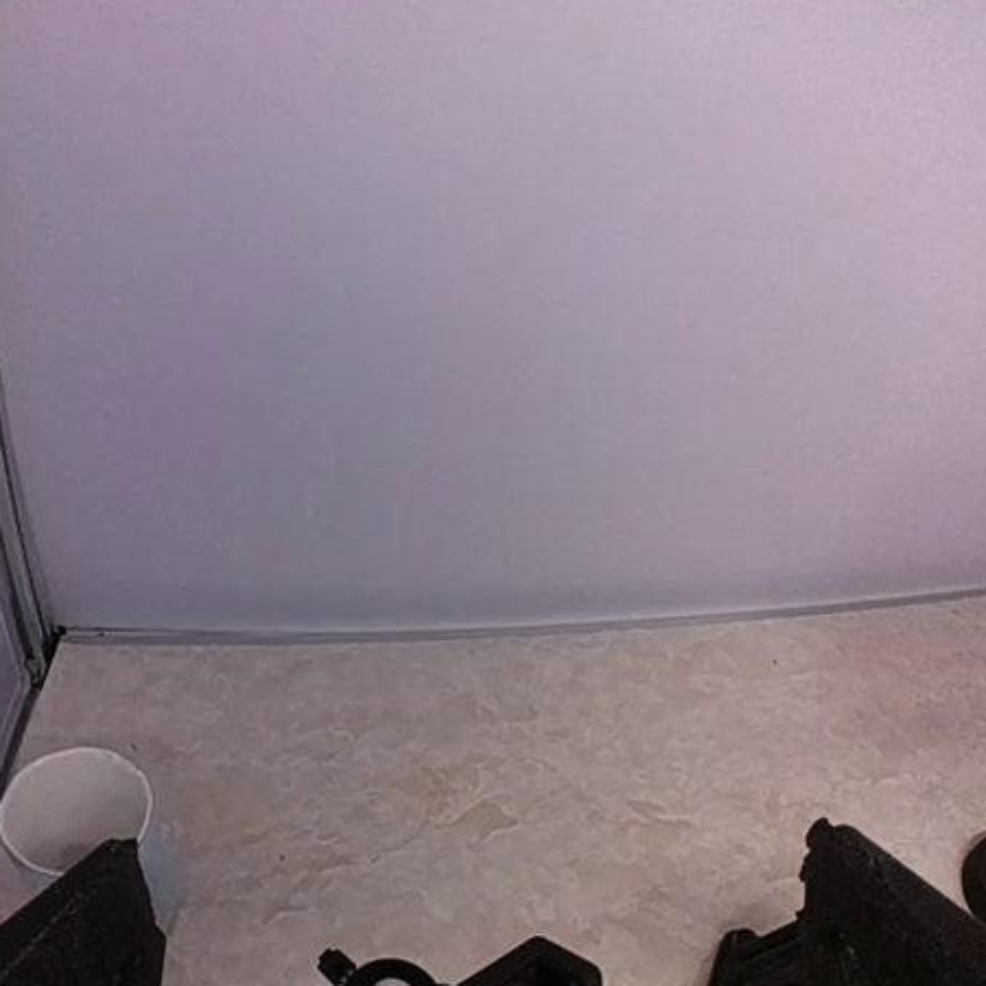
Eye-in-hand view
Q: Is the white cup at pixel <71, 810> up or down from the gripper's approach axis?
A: Move the gripper down.
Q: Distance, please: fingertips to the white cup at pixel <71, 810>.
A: It measures 0.360 meters.
